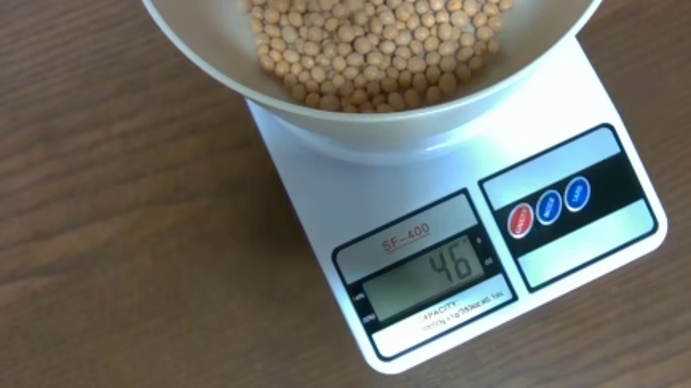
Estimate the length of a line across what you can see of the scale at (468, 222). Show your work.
True span ≈ 15.1 cm
Opposite edges: (312, 244), (612, 102)
Span in pixels = √((612 - 312)² + (244 - 102)²) = 332 px
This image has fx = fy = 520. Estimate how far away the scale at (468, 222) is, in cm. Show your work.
Depth = focal length × true span / span in pixels = 520 × 15.1 / 332 = 23.7 cm
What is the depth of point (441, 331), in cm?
23.0
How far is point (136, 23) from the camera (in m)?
0.271
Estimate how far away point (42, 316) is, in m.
0.251
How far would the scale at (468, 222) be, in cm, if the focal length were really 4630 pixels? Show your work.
Depth = focal length × true span / span in pixels = 4630 × 15.1 / 332 = 210.6 cm
